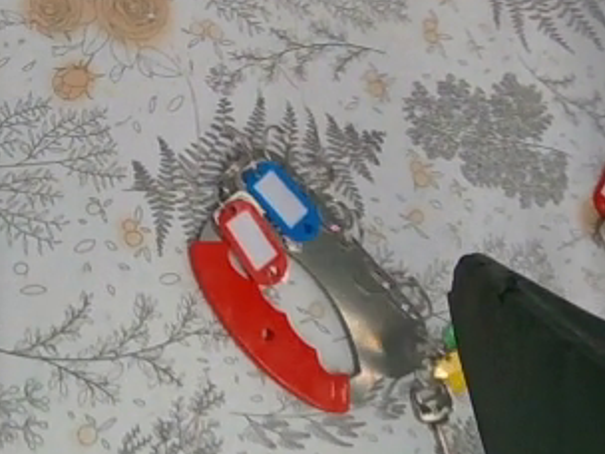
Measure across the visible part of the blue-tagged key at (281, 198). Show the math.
Real size ≈ 4.9 cm
Edges: (256, 166), (313, 238)
Size in the image = √((313 - 256)² + (238 - 166)²) = 92 px
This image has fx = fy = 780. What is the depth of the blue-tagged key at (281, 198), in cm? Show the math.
Depth = focal length · real size / size in the image = 780 · 4.9 / 92 = 41.5 cm
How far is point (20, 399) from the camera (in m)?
0.34
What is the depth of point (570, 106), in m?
0.53
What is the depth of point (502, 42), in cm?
51.5
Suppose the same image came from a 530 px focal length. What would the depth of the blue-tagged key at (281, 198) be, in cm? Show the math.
Depth = focal length · real size / size in the image = 530 · 4.9 / 92 = 28.2 cm
